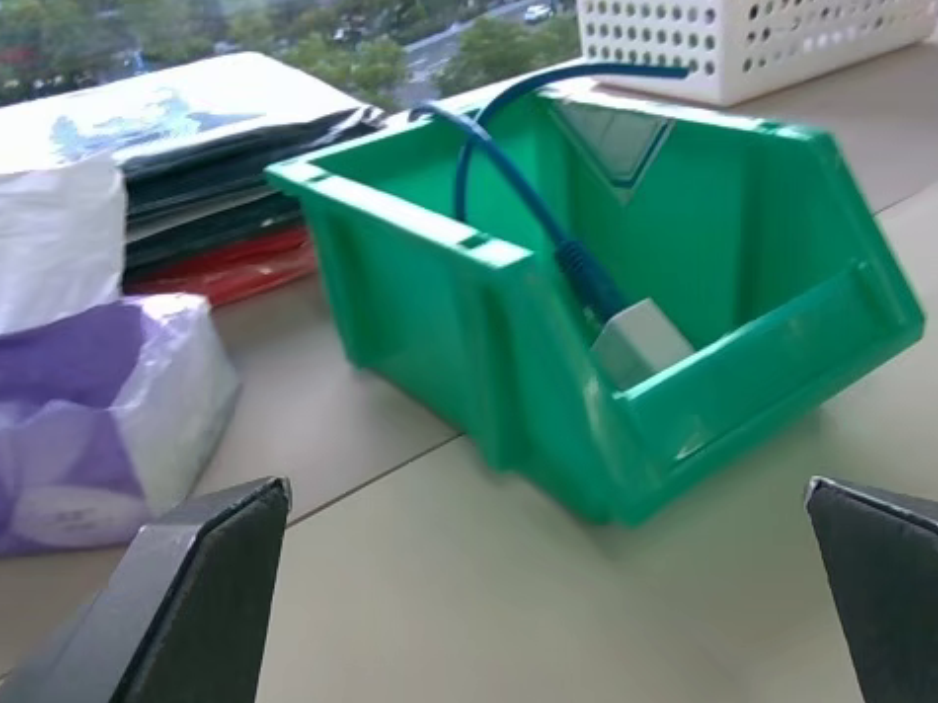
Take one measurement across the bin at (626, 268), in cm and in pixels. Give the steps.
Real size ≈ 16.0 cm
Endpoints: (386, 374), (847, 172)
Size in the image = √((847 - 386)² + (374 - 172)²) = 503 px
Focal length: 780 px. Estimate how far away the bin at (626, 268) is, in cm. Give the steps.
Distance from the camera = focal length × real size / size in the image = 780 × 16.0 / 503 = 24.8 cm
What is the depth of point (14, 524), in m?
0.21
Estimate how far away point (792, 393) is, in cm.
19.9
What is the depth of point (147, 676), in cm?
6.2
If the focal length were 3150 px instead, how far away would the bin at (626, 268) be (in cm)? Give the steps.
Distance from the camera = focal length × real size / size in the image = 3150 × 16.0 / 503 = 100.2 cm
